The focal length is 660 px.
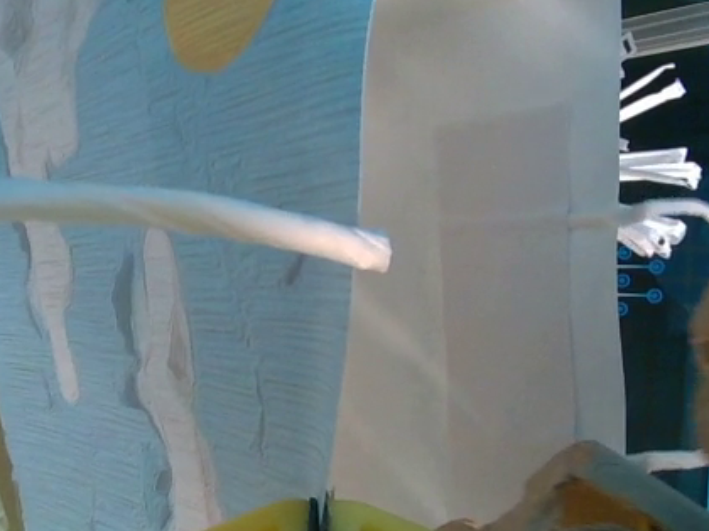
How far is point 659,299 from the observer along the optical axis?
33.03 inches

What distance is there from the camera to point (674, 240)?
1.888 feet

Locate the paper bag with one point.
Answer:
(193, 275)

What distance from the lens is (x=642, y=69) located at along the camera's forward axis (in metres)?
0.910

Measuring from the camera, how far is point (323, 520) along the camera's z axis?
0.079 m

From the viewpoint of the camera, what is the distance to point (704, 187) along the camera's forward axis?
837mm

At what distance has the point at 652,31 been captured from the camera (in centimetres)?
88.4

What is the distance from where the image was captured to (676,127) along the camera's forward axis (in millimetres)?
869
